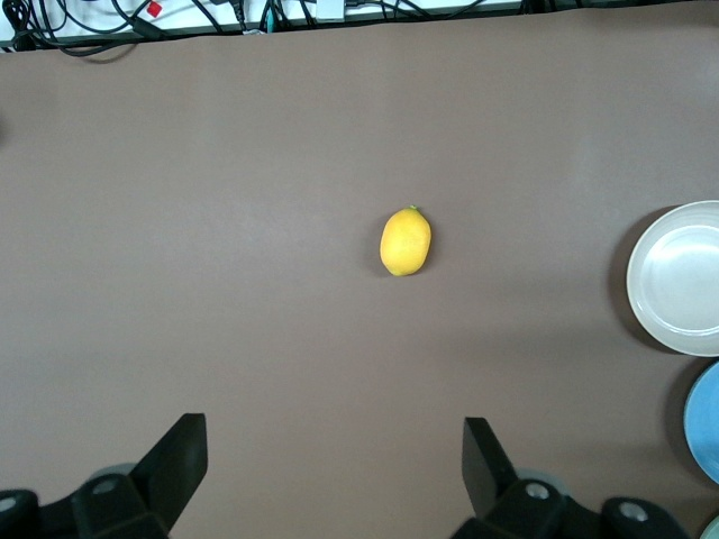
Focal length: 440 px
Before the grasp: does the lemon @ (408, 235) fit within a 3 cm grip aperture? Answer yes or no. No.
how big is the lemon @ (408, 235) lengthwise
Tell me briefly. Around 9.2 cm, longest side.
